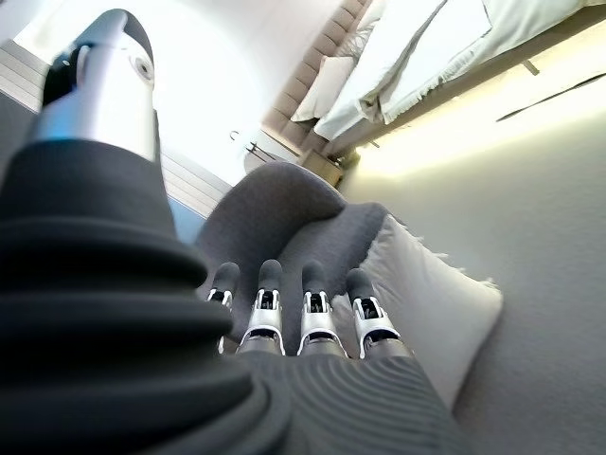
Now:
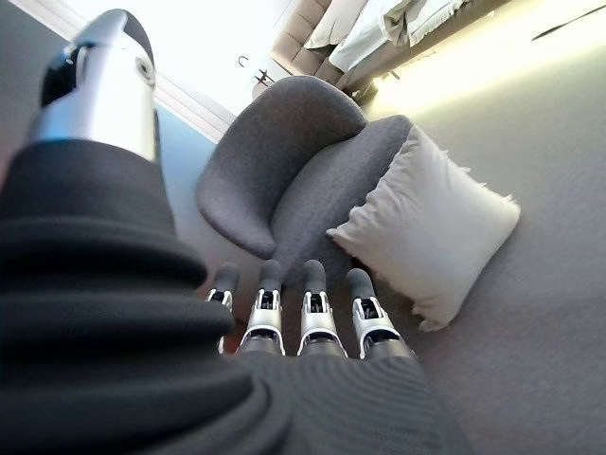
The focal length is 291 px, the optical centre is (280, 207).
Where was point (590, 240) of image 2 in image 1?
[573, 336]
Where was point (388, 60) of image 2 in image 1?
[367, 133]
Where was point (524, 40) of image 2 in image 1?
[488, 120]
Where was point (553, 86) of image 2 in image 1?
[518, 168]
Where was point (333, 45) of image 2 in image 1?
[317, 118]
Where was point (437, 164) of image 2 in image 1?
[413, 255]
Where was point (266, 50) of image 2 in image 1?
[256, 124]
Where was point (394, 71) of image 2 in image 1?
[374, 141]
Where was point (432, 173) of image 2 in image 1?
[409, 265]
